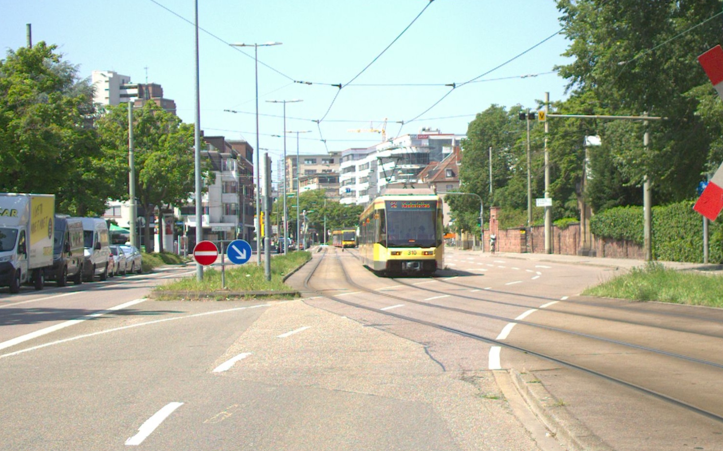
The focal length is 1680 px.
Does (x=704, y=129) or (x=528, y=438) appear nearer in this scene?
(x=528, y=438)

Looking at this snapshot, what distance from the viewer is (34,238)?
52.5 metres

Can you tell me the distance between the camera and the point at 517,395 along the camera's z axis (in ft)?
50.3

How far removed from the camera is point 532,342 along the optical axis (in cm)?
2155

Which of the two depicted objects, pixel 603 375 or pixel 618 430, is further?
pixel 603 375

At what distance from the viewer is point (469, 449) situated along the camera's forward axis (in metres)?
11.6

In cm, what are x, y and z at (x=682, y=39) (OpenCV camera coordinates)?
(1010, -585, 5302)

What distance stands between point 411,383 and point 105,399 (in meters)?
3.02

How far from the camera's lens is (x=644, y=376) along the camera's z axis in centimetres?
1634

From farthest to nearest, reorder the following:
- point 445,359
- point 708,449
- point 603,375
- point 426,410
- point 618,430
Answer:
point 445,359 > point 603,375 > point 426,410 > point 618,430 > point 708,449

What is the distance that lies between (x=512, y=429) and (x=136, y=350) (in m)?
9.68

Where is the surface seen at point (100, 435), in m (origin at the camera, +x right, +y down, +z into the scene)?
(-1.94, 1.56, 12.56)

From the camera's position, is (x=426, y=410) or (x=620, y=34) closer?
(x=426, y=410)

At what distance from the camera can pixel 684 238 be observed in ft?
231

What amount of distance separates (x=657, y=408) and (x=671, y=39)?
40673mm

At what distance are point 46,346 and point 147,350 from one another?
1.64 m

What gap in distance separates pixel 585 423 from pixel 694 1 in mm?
43105

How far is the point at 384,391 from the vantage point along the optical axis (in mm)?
15692

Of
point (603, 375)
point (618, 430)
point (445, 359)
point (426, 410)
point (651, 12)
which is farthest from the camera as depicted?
point (651, 12)

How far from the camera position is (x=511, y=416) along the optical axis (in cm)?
1353

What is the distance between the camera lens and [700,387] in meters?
14.9

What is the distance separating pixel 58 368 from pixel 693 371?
7.11 metres

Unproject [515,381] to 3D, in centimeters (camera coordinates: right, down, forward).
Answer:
(152, 153, 1657)
